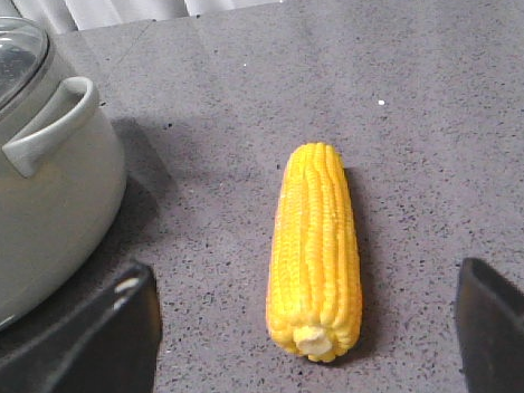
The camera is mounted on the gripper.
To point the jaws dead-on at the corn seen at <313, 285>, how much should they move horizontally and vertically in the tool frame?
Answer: 6 mm to the right, 91 mm down
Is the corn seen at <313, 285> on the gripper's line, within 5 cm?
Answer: nope
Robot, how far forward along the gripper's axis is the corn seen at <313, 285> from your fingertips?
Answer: 138 mm
